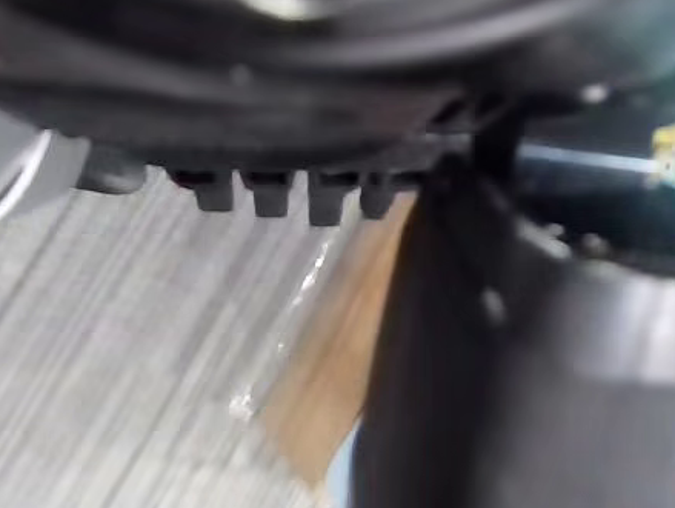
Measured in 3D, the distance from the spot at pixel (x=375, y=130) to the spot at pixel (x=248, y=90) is 1.9 cm.
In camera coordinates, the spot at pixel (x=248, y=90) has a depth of 5.0 cm.
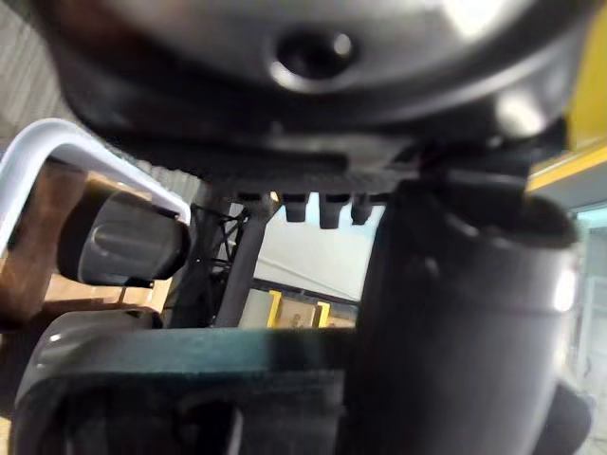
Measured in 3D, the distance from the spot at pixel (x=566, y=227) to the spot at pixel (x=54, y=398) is 13.8 cm.
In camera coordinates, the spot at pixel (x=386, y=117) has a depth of 5.0 cm.
